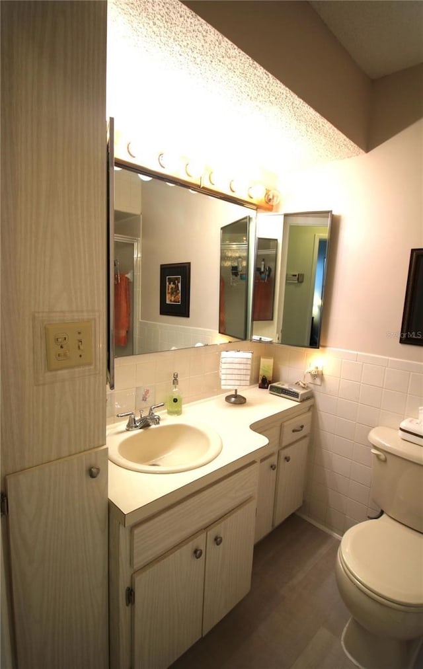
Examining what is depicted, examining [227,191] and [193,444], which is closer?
[193,444]

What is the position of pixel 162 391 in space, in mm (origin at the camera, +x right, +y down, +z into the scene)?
(-255, 296, 1567)

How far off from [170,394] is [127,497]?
63 centimetres

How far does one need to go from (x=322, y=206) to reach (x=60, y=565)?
6.67ft

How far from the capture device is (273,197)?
77.0 inches

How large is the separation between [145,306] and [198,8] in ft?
3.39

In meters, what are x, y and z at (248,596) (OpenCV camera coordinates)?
(0.19, 1.30, 1.50)

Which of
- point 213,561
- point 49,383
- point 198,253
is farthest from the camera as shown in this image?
point 198,253

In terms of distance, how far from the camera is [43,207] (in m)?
0.71

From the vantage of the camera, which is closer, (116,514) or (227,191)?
(116,514)

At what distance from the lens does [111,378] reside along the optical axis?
90cm

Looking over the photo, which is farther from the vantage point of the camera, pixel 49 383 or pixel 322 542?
pixel 322 542

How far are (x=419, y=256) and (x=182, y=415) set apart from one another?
4.65 ft

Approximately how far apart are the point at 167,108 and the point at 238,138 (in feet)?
1.32

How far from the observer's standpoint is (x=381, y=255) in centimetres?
162

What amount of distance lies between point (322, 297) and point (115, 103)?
141 centimetres

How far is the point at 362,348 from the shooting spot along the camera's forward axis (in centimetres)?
172

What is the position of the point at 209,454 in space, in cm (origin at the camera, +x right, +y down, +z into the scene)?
(-1, 46, 115)

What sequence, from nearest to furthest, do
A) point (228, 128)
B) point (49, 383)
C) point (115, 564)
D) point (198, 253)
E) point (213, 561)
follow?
point (49, 383)
point (115, 564)
point (213, 561)
point (228, 128)
point (198, 253)

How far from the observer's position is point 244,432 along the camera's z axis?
1380 mm

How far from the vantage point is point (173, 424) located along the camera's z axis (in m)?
1.40

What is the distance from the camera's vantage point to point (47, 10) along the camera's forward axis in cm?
67

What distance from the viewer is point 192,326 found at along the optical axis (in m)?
1.71
